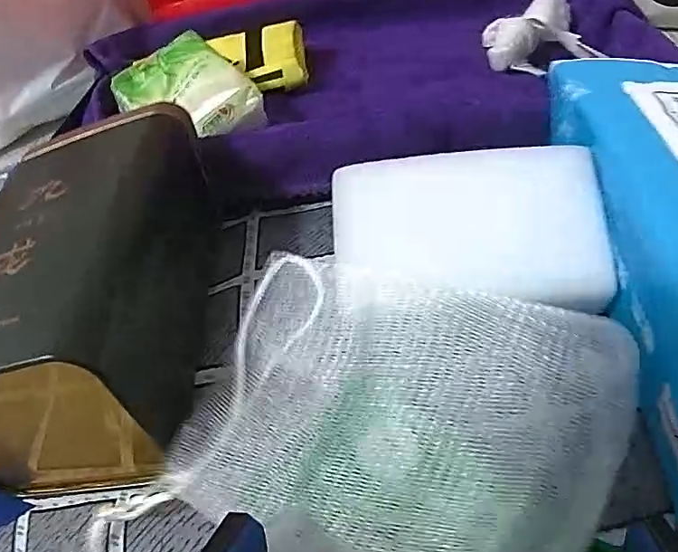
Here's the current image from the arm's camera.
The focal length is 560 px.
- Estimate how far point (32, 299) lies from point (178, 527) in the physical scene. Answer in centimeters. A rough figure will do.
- 7 cm or so.
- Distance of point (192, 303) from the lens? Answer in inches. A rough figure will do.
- I'd say 7 in.
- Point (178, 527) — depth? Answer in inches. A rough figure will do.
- The camera is 6 in from point (178, 527).
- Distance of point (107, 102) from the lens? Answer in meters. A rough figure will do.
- It's about 0.29 m away.
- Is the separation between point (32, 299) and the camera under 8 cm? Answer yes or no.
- No.
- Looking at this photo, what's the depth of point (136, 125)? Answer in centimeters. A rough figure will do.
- 19 cm or so.
